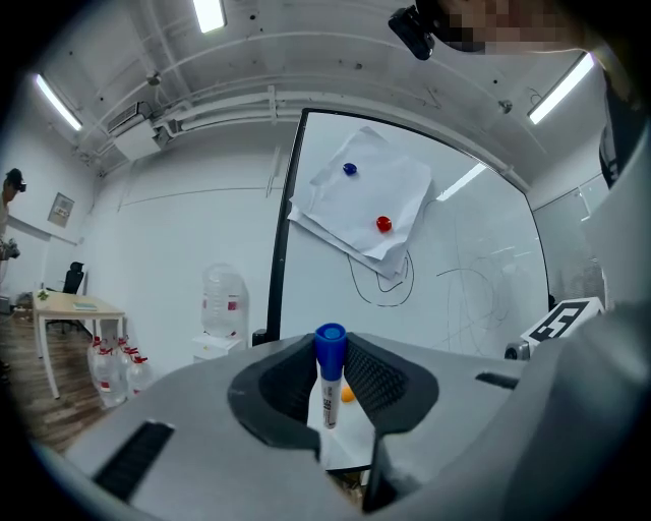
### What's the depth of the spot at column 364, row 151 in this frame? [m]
0.311 m

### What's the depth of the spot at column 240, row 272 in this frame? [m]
1.140 m

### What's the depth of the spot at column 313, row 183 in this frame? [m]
0.271 m

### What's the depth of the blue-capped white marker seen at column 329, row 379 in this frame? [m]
0.105 m

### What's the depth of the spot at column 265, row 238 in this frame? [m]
1.227 m

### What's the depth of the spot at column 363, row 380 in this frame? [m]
0.083 m

